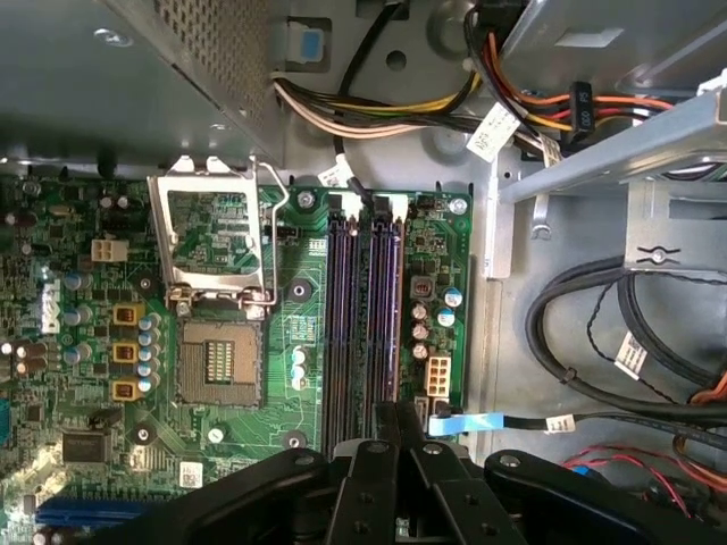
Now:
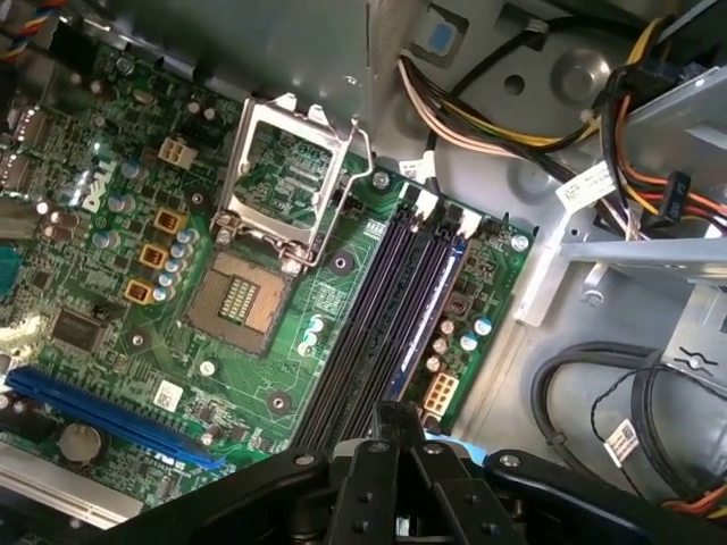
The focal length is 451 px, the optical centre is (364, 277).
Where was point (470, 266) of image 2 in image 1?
[421, 245]
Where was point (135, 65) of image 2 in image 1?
[41, 184]
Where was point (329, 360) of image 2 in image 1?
[324, 384]
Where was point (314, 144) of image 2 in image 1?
[228, 192]
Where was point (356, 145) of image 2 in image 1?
[267, 178]
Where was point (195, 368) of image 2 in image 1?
[206, 439]
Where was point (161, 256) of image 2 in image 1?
[132, 349]
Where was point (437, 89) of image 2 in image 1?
[322, 95]
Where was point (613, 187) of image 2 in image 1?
[518, 122]
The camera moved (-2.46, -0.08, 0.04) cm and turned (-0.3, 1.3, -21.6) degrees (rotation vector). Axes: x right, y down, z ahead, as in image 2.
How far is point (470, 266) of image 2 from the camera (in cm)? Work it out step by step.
Same point in image 1: (421, 245)
Lens distortion: small
Corrected for the turn = (421, 245) rotated by (0.3, -1.3, 21.6) degrees = (419, 264)
Disparity in x = 419 - 470 = -51 px
Pixels from centre = 419 - 364 = 55 px
Depth = (focal length · move right - pixels from centre · move ahead) / disparity = (451 · (-2.46) - 55 · 0.04) / (-51) = (-1109.46 - 2.2) / (-51) = -1111.66 / (-51) = 21.8 cm
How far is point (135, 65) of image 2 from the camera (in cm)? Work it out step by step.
Same point in image 1: (41, 184)
Lens distortion: small
Corrected for the turn = (41, 184) rotated by (0.3, -1.3, 21.6) degrees = (84, 64)
Disparity in x = 84 - 135 = -51 px
Pixels from centre = 84 - 364 = -280 px
Depth = (focal length · move right - pixels from centre · move ahead) / disparity = (451 · (-2.46) - (-280) · 0.04) / (-51) = (-1109.46 - (-11.2)) / (-51) = -1098.26 / (-51) = 21.5 cm
